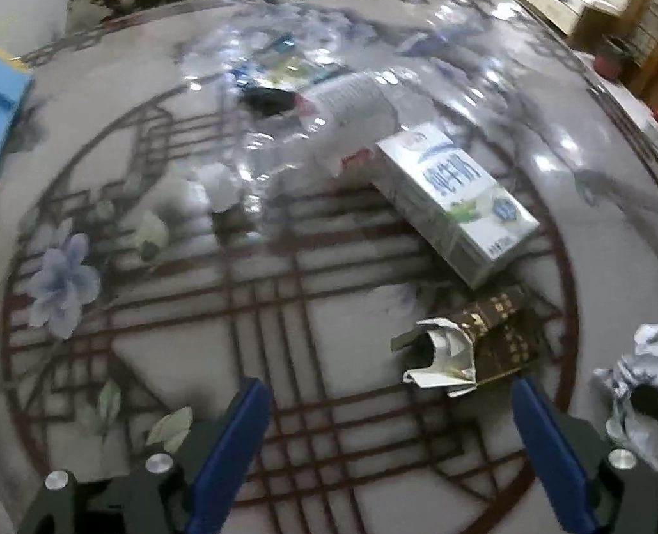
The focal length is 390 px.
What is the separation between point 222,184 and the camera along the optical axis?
248 mm

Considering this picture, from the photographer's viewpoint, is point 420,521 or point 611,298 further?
point 611,298

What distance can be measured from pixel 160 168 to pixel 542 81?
16.29 inches

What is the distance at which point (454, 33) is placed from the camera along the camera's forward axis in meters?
0.413

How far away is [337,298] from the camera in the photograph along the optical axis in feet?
0.774

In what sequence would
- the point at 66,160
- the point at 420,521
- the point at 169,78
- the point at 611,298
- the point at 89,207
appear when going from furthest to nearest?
the point at 169,78, the point at 66,160, the point at 89,207, the point at 611,298, the point at 420,521

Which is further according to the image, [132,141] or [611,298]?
[132,141]

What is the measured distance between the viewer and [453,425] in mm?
199

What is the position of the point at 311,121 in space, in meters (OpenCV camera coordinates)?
(-0.014, -0.094, 0.243)

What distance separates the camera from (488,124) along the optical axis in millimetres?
323

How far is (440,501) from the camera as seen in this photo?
0.584 ft

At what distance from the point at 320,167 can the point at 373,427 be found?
0.544 feet

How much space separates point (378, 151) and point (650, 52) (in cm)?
260.5

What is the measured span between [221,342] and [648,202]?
39.7cm

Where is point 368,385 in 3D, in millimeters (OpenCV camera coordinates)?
(21, 66, 211)

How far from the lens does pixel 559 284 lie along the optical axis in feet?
0.799

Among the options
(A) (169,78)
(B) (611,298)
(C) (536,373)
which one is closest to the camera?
(C) (536,373)

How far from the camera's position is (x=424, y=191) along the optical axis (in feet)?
0.752

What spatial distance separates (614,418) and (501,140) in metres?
0.248

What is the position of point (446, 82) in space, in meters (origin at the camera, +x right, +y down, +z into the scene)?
(0.112, -0.188, 0.353)

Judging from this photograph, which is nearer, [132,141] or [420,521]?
[420,521]

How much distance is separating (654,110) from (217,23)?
2.507 metres

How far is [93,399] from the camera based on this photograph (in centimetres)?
20.0
